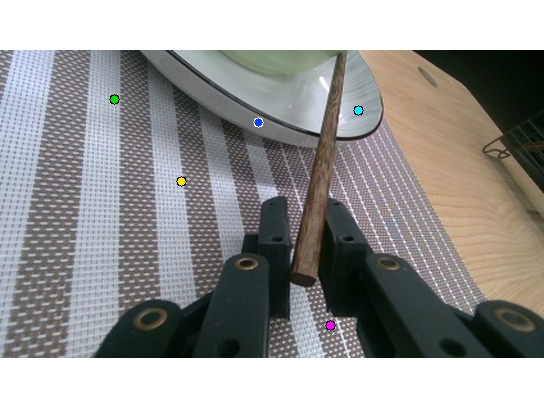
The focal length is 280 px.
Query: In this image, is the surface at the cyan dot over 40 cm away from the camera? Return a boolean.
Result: false
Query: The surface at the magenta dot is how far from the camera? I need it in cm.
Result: 11.3 cm
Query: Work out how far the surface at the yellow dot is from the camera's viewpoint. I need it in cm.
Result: 11.0 cm
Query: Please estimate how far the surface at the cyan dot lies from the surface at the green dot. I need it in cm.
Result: 14.2 cm
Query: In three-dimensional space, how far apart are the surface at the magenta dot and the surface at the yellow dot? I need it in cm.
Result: 8.4 cm
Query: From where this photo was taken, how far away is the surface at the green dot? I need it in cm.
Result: 11.3 cm
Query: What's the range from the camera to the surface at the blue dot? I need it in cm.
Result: 11.2 cm
